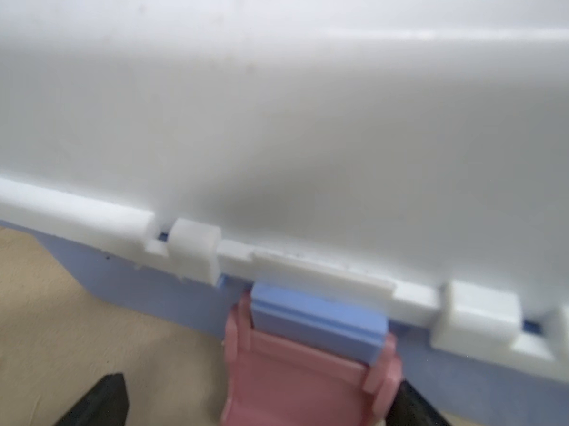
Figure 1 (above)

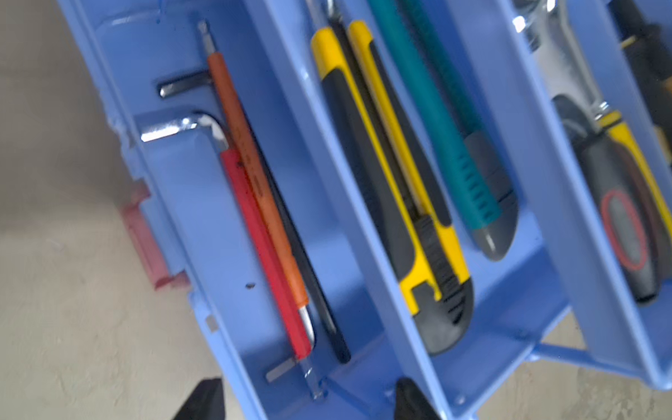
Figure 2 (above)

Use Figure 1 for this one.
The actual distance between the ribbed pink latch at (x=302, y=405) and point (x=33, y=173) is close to 10.0 cm.
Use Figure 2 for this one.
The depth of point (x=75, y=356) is 19.2 cm.
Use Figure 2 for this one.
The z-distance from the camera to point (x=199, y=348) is 22.0 cm.
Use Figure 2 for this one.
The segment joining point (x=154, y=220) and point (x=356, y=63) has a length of 10.8 cm.
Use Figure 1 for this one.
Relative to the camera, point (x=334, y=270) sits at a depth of 7.2 cm.
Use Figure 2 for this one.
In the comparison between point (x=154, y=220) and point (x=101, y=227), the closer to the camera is point (x=154, y=220).
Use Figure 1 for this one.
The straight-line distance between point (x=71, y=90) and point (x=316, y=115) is 4.9 cm.
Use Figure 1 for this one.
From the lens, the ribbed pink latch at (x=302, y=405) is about 10.1 cm away.
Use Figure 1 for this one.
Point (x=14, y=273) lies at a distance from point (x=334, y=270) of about 18.9 cm.
